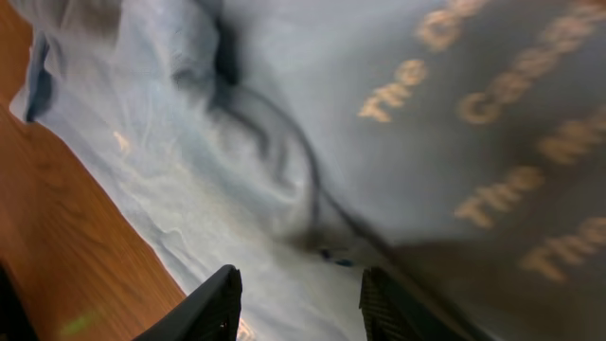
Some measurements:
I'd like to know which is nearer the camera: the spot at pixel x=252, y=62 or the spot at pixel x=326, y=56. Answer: The spot at pixel x=326, y=56.
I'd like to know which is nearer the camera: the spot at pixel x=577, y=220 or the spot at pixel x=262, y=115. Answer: The spot at pixel x=577, y=220.
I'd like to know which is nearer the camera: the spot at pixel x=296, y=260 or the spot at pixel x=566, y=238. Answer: The spot at pixel x=566, y=238.
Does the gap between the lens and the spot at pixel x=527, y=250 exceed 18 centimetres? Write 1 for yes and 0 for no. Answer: 0
